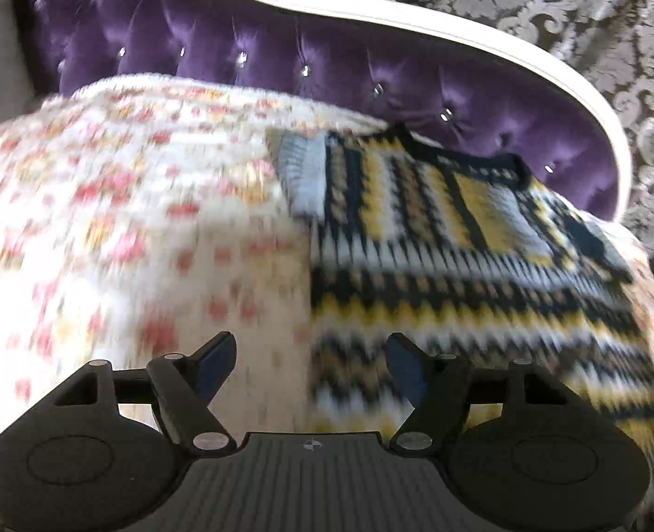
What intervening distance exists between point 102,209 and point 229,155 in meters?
0.128

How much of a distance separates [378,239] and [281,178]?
3.70 inches

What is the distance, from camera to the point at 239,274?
0.206 metres

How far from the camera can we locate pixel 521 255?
0.285 m

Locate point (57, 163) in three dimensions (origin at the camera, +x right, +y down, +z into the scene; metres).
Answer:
(-0.241, -0.092, 0.229)

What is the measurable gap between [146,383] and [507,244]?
0.980 feet

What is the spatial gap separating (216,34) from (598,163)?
59.2cm

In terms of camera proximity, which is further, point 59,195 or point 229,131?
point 229,131

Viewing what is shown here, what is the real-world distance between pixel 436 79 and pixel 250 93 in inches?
9.36

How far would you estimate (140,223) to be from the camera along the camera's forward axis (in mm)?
212

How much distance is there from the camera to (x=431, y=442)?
0.061m

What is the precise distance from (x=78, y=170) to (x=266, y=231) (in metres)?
0.178

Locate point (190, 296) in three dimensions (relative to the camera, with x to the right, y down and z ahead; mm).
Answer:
(-77, 17, 185)

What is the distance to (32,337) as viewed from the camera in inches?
5.36

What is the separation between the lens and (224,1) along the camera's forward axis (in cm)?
35.5

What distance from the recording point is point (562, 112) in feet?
1.205

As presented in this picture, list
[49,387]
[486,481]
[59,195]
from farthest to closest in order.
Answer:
[59,195], [49,387], [486,481]

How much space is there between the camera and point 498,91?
0.370 m

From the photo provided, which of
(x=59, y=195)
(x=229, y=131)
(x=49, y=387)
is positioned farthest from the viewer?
(x=229, y=131)

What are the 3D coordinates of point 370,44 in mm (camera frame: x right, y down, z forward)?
(58, -279, 369)

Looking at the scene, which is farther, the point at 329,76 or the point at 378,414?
the point at 329,76

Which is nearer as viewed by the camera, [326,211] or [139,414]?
[139,414]

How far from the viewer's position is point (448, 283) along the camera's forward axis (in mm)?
236
